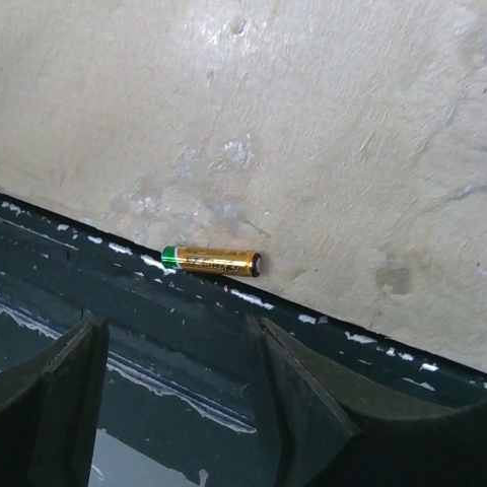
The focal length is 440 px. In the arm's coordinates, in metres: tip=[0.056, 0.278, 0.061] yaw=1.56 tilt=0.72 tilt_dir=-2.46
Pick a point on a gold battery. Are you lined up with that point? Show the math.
Gold battery: pixel (216, 261)
Spot straight below the gripper: (233, 282)
Offset right in the image ≈ -0.005 m
Offset up in the image ≈ 0.011 m
Image right, in the arm's axes = (cos(yaw), sin(yaw)) = (cos(1.56), sin(1.56)) = (0.011, 1.000)
Image up, in the arm's axes = (-sin(yaw), cos(yaw)) = (-1.000, 0.011)
Move = offset right * image right + offset up * image up = -0.005 * (0.011, 1.000) + 0.011 * (-1.000, 0.011) = (-0.011, -0.005) m
Goal = tip + move = (0.056, 0.278) + (-0.011, -0.005) = (0.045, 0.273) m
Length of the move = sqrt((-0.011)^2 + (-0.005)^2) = 0.012 m
Lined up (within 0.02 m)? 0.012 < 0.02, so yes
